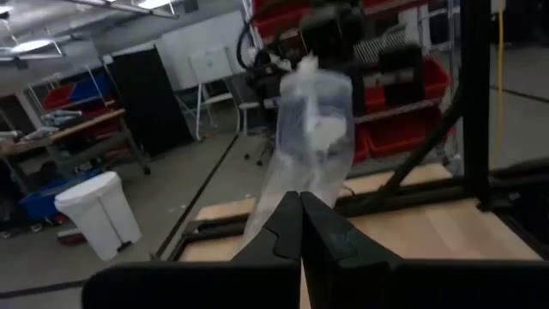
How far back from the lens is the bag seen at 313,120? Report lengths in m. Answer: 0.18 m.
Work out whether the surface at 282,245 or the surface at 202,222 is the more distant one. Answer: The surface at 202,222.
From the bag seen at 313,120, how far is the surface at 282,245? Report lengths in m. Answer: 0.12 m.
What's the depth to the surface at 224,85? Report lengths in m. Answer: 5.09 m.
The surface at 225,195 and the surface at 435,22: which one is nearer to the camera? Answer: The surface at 435,22.
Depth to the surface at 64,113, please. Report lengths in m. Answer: 3.60 m.
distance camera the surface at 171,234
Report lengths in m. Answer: 2.34 m.
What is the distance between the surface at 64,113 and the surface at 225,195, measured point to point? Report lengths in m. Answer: 2.59 m.
